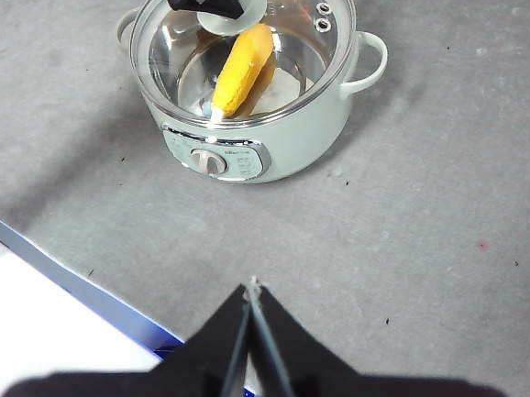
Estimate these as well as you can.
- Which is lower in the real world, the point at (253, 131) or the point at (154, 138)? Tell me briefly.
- It's the point at (154, 138).
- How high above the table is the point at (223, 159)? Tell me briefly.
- It's 9.5 cm up.
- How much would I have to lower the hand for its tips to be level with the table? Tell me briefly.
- I'd estimate 33.6 cm.
